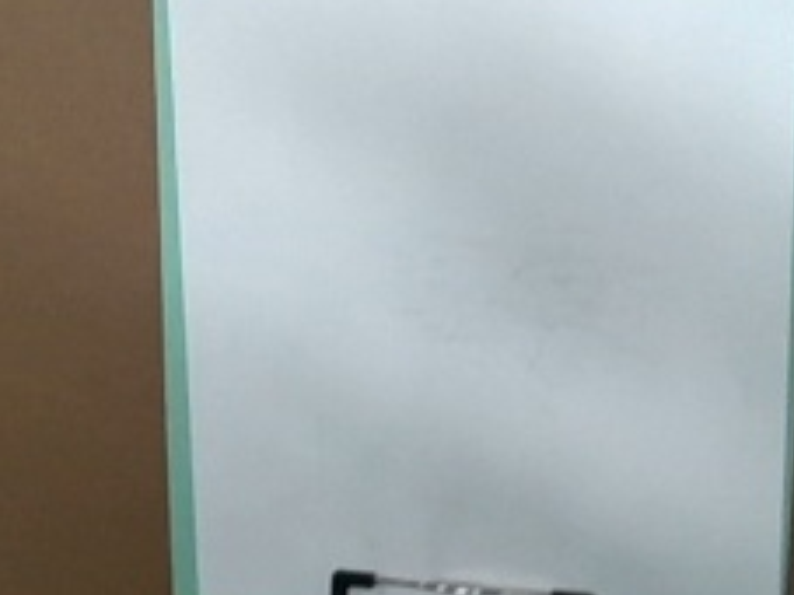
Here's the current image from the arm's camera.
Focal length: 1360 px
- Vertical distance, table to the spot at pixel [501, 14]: 0.0 centimeters
